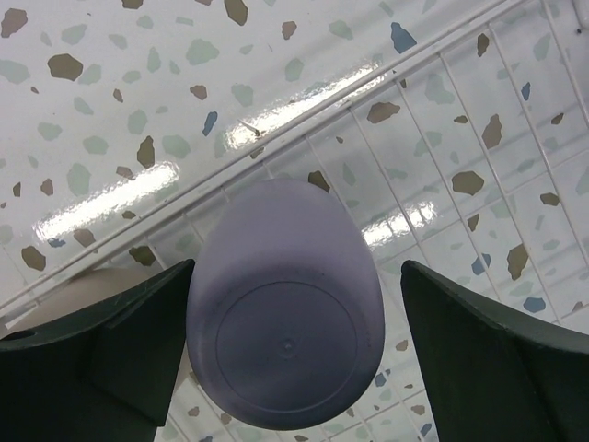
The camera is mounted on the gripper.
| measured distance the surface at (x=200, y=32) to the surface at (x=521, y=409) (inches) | 9.4 |
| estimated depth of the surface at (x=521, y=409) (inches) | 2.6 |
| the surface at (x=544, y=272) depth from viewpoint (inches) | 9.9 |
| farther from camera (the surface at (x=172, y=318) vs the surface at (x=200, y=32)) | surface at (x=200, y=32) |
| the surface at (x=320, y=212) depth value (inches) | 5.4 |
